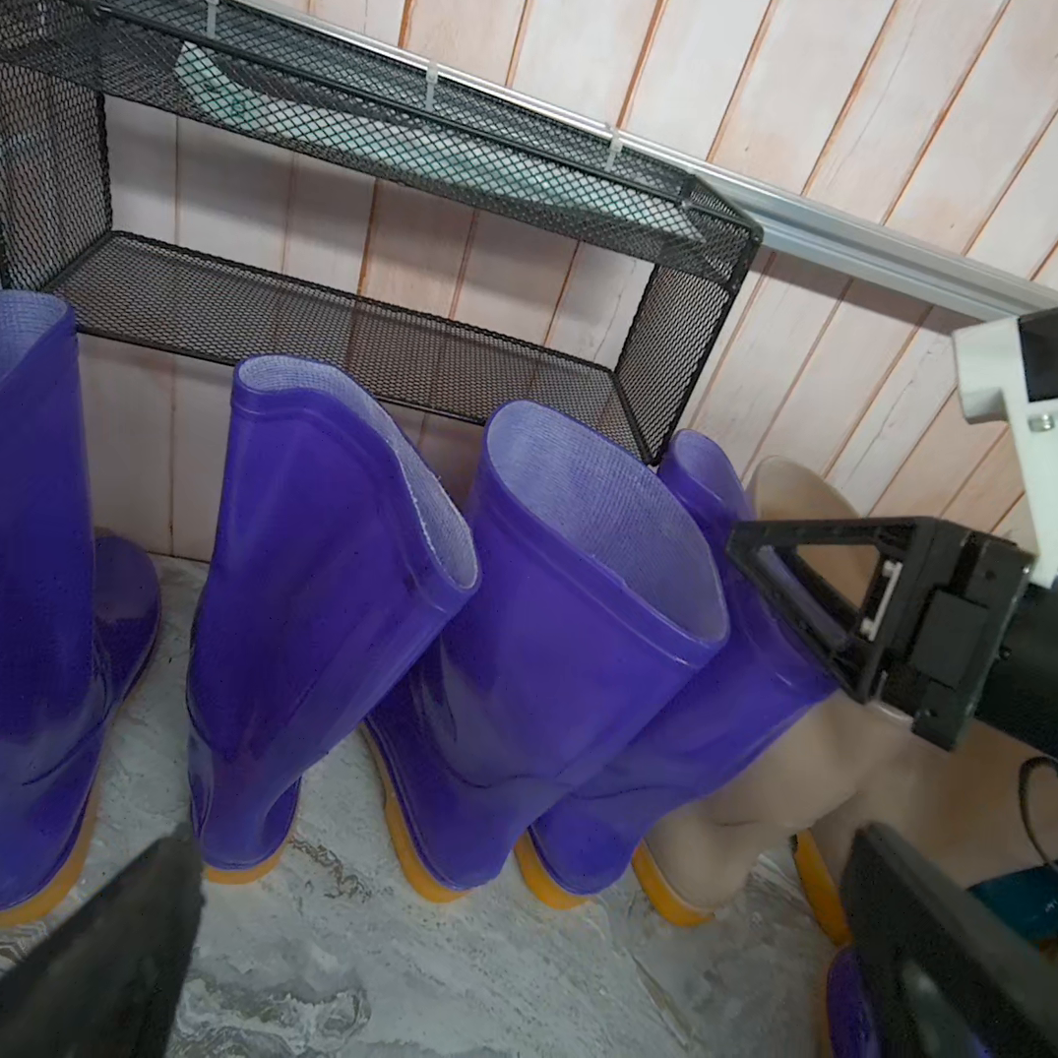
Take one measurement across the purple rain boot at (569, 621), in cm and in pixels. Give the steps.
True size ≈ 26.6 cm
Endpoints: (456, 897), (636, 460)
Size in the image = √((636 − 456)² + (897 − 460)²) = 473 px
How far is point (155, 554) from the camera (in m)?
0.562
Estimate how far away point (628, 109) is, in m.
0.411
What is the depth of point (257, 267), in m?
0.410
